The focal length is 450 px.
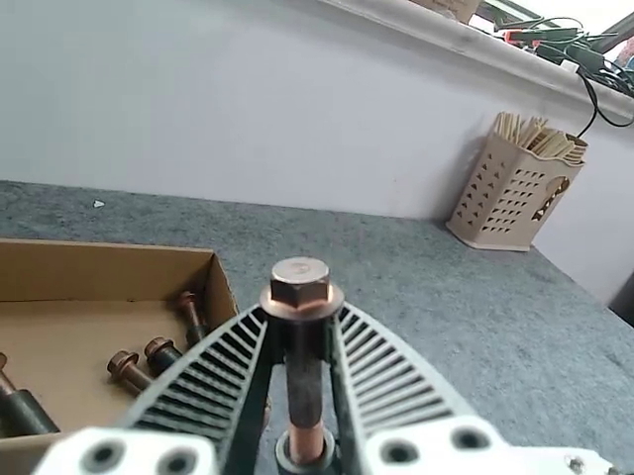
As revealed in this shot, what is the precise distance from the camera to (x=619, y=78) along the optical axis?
2.184ft

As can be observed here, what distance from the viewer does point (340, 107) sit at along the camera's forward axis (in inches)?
20.41

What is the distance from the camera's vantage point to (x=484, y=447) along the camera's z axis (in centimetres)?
7.3

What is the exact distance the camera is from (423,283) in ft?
1.727

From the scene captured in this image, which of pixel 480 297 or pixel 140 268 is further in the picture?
pixel 480 297

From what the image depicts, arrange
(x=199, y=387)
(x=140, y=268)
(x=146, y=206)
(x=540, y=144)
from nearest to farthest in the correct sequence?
(x=199, y=387)
(x=140, y=268)
(x=146, y=206)
(x=540, y=144)

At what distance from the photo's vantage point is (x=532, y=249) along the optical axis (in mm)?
739

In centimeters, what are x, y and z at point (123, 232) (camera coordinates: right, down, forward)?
(-17.9, -0.5, 41.6)

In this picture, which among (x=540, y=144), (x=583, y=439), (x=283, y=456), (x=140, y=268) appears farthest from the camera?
(x=540, y=144)

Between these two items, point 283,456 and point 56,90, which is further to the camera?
point 56,90

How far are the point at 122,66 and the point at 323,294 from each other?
0.376 meters

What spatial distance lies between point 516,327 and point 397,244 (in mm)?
171

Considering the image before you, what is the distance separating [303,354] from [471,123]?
22.49 inches

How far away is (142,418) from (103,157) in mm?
418

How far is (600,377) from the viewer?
486mm

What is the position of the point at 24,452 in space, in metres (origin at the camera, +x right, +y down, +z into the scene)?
(-0.124, 0.091, 0.189)

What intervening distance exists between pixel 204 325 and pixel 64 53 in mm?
262

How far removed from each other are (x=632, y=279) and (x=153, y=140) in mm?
1076

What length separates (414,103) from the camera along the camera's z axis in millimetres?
557

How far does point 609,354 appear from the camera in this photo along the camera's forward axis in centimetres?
53.5

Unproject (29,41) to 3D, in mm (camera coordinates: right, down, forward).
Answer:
(-235, -161, 365)

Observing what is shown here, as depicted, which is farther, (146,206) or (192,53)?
(146,206)

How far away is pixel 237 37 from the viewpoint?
42.9 cm
